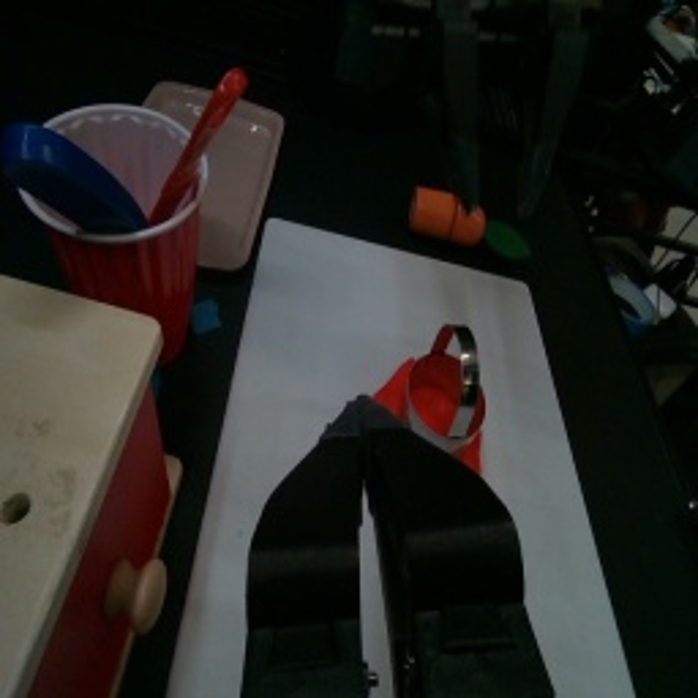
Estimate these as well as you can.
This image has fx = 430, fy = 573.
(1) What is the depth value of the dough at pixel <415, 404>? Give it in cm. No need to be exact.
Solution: 31 cm.
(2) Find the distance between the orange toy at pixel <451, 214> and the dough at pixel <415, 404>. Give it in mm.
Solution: 185 mm.
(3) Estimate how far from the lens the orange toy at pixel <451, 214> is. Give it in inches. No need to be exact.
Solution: 17 in.
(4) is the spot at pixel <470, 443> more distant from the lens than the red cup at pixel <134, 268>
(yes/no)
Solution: Yes.
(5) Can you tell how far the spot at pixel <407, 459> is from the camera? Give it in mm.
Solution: 99 mm.
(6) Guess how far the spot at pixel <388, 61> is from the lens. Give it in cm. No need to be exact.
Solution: 52 cm.
